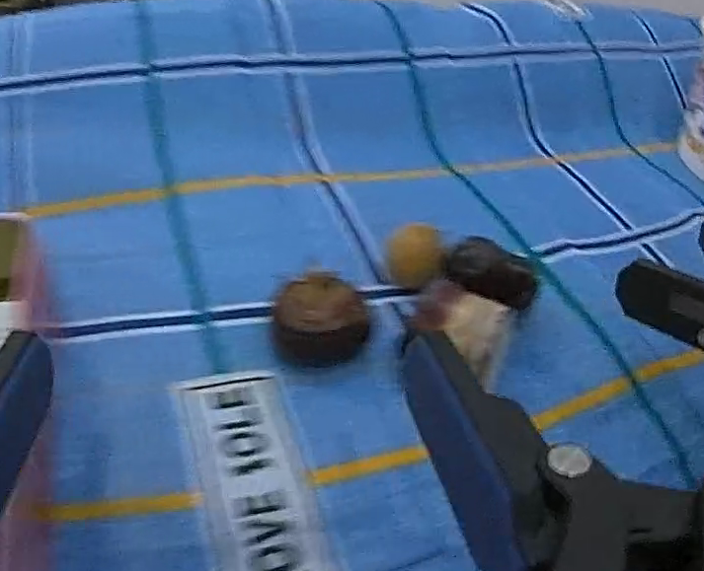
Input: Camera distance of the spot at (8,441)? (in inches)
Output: 3.3 inches
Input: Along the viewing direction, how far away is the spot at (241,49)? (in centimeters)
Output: 31.8 centimeters
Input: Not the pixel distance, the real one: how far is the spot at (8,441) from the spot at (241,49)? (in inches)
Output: 11.2 inches
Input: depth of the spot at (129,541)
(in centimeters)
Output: 16.6 centimeters
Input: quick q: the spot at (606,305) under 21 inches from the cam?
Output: yes
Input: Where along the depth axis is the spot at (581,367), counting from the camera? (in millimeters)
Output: 235 millimeters
